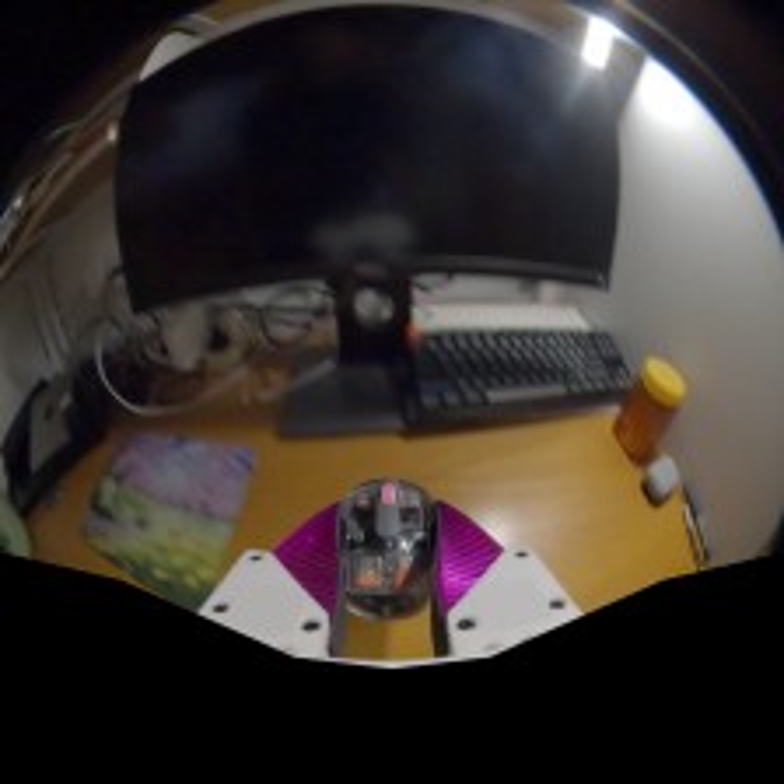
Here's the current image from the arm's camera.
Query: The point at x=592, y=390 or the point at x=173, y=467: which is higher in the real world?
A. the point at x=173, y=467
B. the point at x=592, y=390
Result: B. the point at x=592, y=390
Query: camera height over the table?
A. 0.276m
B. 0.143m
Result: A. 0.276m
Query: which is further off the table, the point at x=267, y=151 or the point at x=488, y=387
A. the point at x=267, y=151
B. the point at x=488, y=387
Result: A. the point at x=267, y=151
